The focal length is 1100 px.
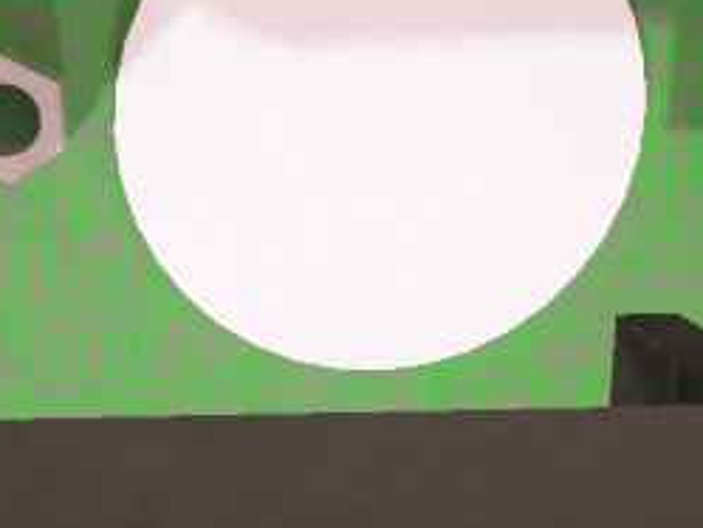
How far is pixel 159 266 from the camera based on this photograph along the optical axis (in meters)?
0.201

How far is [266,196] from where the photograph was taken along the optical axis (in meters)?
0.196

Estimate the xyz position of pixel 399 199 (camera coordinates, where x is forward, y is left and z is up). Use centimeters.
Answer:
(20.0, -0.8, 1.2)

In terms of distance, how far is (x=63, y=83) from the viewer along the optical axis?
18.6 cm

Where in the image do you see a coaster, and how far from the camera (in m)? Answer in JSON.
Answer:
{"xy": [379, 105], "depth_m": 0.195}

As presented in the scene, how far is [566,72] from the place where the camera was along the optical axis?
0.198 meters

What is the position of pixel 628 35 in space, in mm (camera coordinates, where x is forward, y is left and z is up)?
(198, -48, 40)

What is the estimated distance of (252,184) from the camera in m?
0.195

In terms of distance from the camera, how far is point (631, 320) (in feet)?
0.490

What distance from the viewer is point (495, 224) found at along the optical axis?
0.672ft

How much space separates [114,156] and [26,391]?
4.9cm

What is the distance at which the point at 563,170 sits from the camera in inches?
8.02
